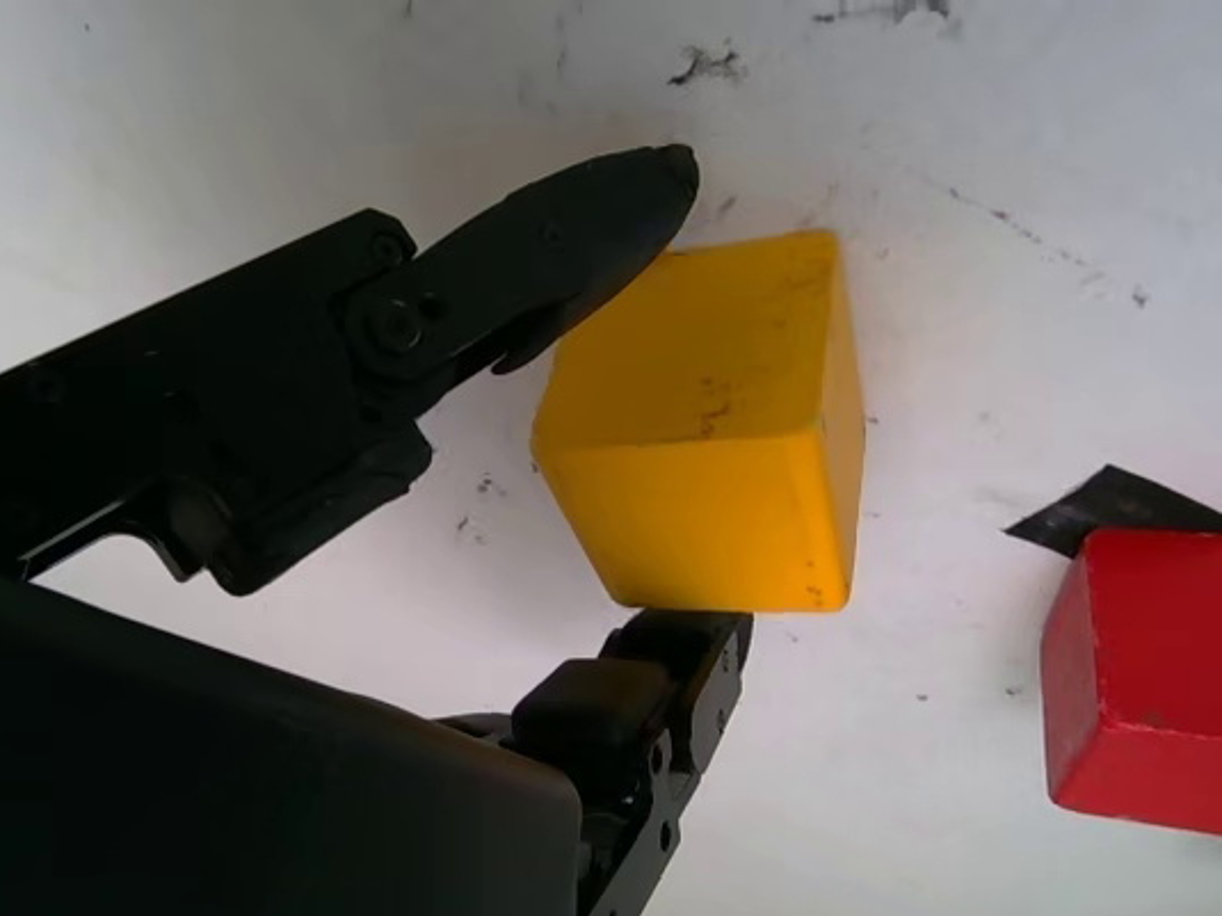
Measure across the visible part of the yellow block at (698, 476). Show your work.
Physical size ≈ 6.4 cm
Edges: (693, 250), (702, 611)
Size in the image = √((702 - 693)² + (611 - 250)²) = 361 px
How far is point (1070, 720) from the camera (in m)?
0.191
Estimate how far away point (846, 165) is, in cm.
13.8
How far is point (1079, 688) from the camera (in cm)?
18.4
